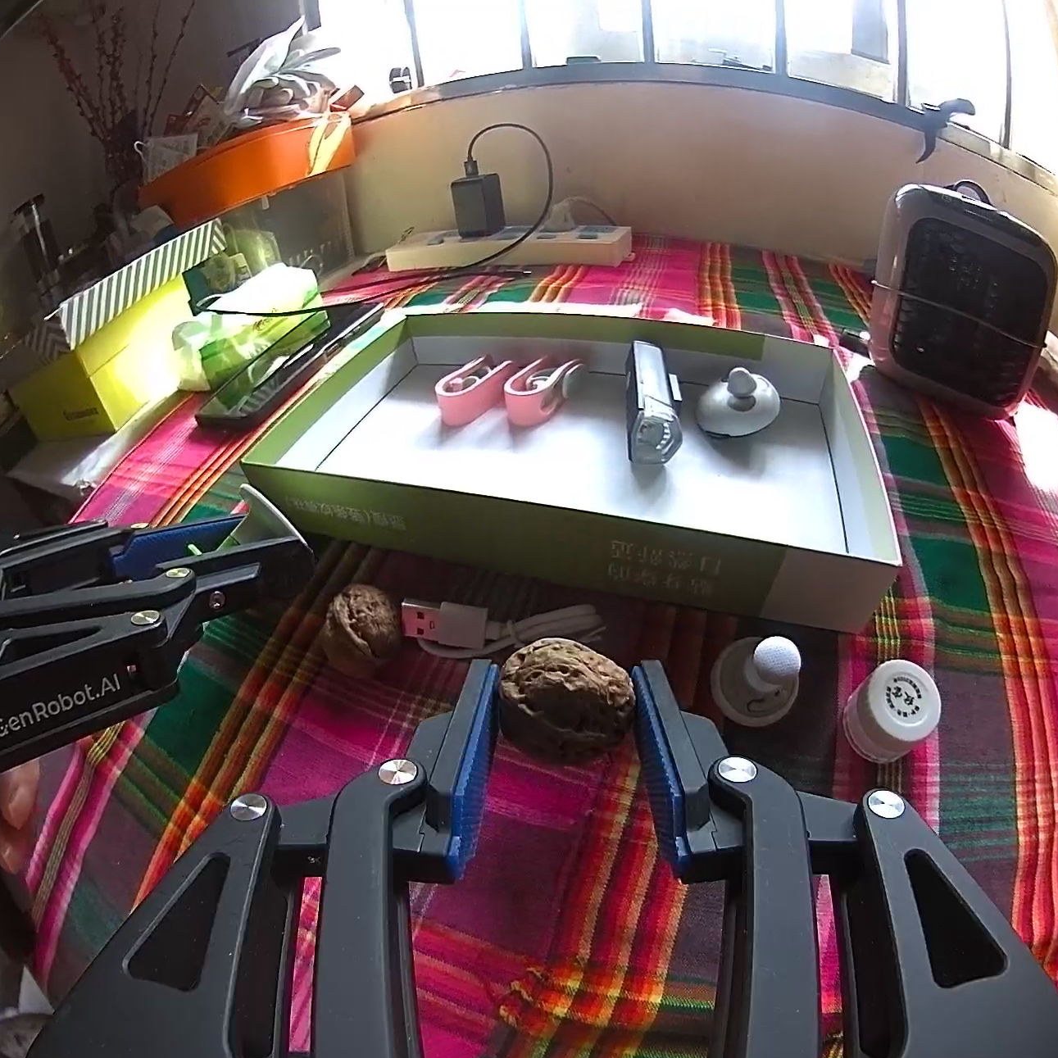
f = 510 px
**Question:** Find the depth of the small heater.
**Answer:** 18.8 cm

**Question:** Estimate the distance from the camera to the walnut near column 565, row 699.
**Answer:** 10.1 cm

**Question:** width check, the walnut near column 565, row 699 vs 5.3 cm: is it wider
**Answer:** nope

